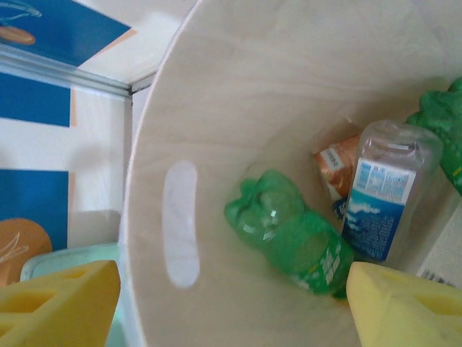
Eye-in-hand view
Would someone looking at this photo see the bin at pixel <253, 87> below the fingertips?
No.
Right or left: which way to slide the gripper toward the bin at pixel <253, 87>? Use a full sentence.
With the gripper as reference, the bin at pixel <253, 87> sits to the right.
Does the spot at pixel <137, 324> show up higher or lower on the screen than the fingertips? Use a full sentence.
The spot at pixel <137, 324> is lower in the picture.
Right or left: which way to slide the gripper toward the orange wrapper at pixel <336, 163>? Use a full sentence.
With the gripper as reference, the orange wrapper at pixel <336, 163> sits to the right.
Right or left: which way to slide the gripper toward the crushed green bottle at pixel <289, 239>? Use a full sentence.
With the gripper as reference, the crushed green bottle at pixel <289, 239> sits to the right.
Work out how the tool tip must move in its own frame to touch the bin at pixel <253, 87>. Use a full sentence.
Move 1 centimetre to the right, 4 centimetres up and 13 centimetres forward.
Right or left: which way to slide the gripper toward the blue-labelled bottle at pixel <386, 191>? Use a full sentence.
With the gripper as reference, the blue-labelled bottle at pixel <386, 191> sits to the right.
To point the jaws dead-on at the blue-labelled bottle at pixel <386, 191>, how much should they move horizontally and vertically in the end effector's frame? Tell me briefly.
You'd move 12 centimetres to the right and 4 centimetres down.
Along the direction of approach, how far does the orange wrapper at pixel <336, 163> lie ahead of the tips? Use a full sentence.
The gripper's remaining advance to be level with the orange wrapper at pixel <336, 163> is 19 centimetres.
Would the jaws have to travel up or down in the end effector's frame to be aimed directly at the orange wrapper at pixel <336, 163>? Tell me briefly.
Go down.
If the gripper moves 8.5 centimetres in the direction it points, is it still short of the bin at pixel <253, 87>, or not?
Yes.
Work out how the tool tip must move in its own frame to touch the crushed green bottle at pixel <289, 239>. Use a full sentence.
Move 4 centimetres to the right, 7 centimetres down and 10 centimetres forward.
